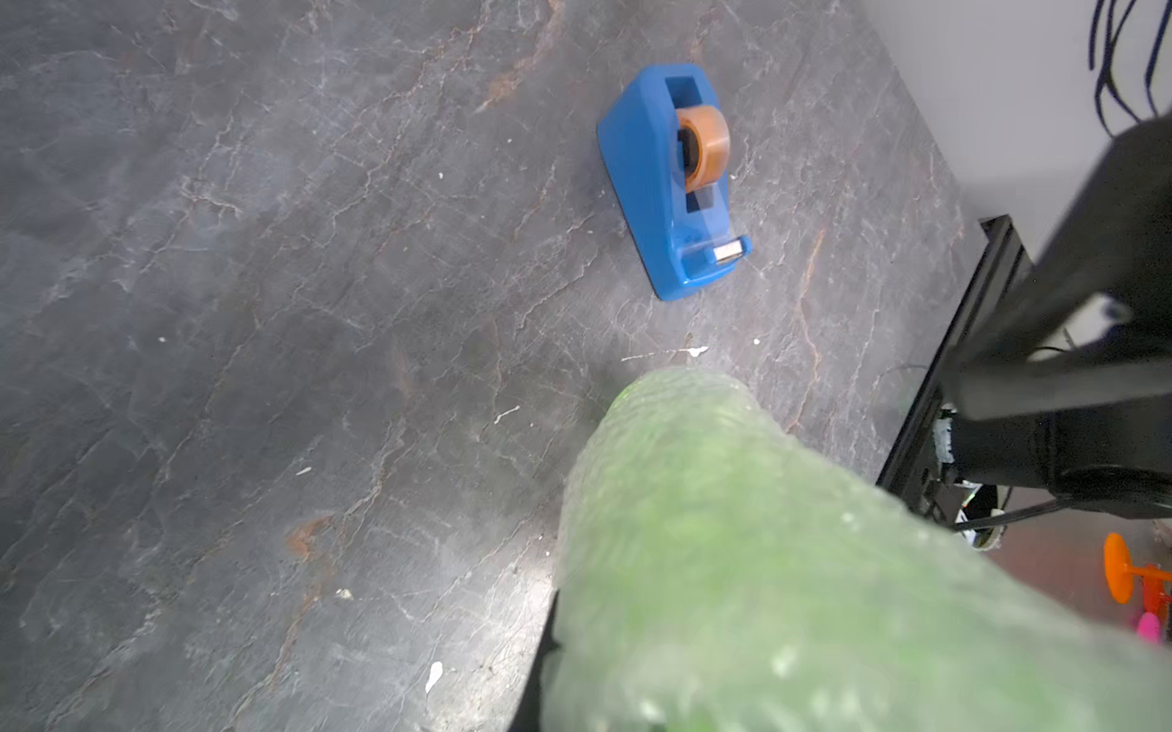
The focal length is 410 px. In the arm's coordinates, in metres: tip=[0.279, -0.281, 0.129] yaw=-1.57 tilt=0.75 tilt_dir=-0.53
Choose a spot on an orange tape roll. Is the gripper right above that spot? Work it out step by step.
Orange tape roll: at (702, 120)
Spot straight below the gripper: (479, 517)
Gap right in the picture ≈ 0.100 m
Gap up in the picture ≈ 0.194 m
Picture right, in the arm's axes = (cos(yaw), sin(yaw)) = (cos(-1.57), sin(-1.57)) = (0.001, -1.000)
Picture up, in the arm's axes = (-sin(yaw), cos(yaw)) = (1.000, 0.001)
Move = gap right × picture right + gap up × picture up = 0.100 × (0.001, -1.000) + 0.194 × (1.000, 0.001) = (0.194, -0.100) m
Target = tip + move = (0.279, -0.281) + (0.194, -0.100) = (0.473, -0.381) m
Length of the move = √(0.194² + (-0.100)²) = 0.218 m
Lined up (within 0.02 m)? 0.218 ≥ 0.02, so no
